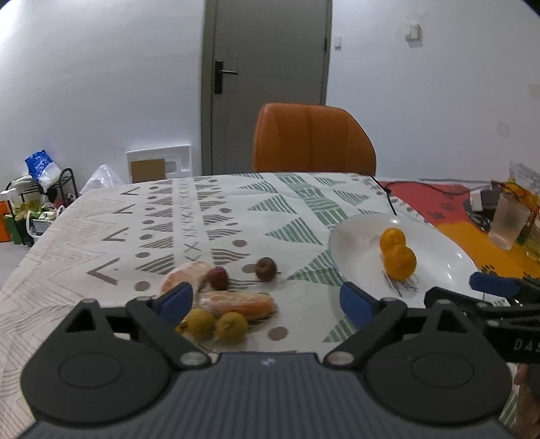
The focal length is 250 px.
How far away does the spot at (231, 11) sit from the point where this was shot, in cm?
Around 119.2 cm.

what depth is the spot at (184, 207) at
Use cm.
Around 40.7 cm.

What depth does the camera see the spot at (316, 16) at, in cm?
Around 132.1 cm.

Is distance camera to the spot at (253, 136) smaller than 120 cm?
No.

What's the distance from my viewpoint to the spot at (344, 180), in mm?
Around 577 mm.

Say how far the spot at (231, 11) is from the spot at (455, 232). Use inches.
Around 68.6 in.

